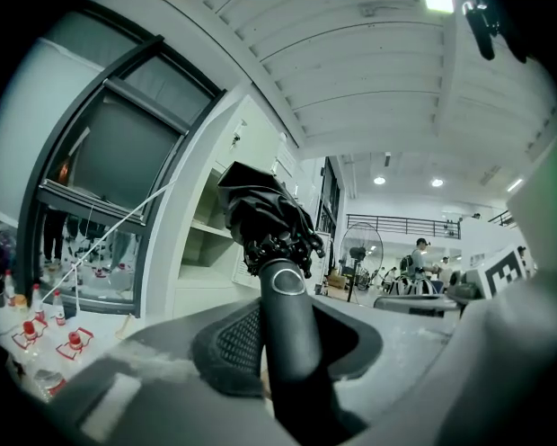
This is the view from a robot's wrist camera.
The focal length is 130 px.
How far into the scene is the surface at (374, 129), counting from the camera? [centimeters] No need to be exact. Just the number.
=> 126
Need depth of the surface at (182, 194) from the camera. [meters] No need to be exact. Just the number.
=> 0.47
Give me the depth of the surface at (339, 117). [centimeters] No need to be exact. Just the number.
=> 135
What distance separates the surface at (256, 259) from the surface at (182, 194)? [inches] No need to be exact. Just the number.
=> 21
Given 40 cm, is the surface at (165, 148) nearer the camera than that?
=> No.
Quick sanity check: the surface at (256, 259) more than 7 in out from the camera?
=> No.
